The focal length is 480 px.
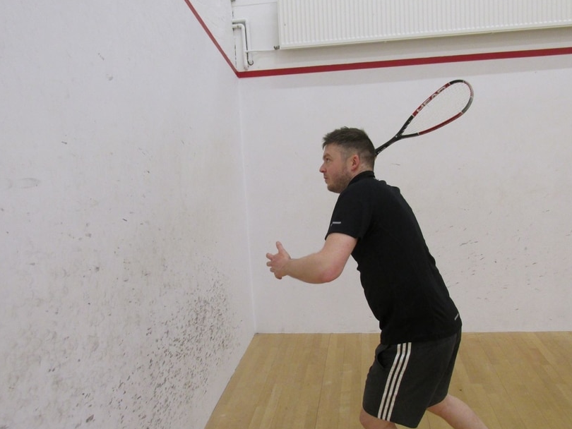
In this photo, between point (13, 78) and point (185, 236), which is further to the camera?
point (185, 236)

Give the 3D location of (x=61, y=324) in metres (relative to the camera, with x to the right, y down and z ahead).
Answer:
(-0.48, 0.24, 1.02)

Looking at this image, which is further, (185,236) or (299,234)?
(299,234)

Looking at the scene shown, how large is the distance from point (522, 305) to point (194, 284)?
2016 millimetres

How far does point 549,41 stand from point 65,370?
2837 mm

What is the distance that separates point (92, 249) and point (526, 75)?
8.29ft

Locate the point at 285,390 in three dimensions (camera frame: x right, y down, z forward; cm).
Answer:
(0, 82, 224)

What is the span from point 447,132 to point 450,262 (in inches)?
30.1

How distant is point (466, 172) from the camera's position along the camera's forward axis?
279cm

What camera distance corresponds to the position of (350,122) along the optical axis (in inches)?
111

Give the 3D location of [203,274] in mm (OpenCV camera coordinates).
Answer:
(-348, 250, 2006)

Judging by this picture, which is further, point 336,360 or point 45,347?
point 336,360

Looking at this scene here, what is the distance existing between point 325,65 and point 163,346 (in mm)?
1902

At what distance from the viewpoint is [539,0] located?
2571 mm

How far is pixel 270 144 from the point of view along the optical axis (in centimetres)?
289

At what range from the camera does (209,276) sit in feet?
6.88

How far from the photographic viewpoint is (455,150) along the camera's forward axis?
2780 mm

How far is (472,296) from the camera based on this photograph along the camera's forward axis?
2.86 meters

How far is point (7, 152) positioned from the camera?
860mm

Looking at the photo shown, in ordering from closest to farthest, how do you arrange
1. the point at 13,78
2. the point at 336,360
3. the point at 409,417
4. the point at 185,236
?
the point at 13,78
the point at 409,417
the point at 185,236
the point at 336,360

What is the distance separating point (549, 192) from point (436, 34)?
1101 mm

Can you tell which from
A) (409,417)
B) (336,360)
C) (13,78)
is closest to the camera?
(13,78)

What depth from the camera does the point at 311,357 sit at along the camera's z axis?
2617mm
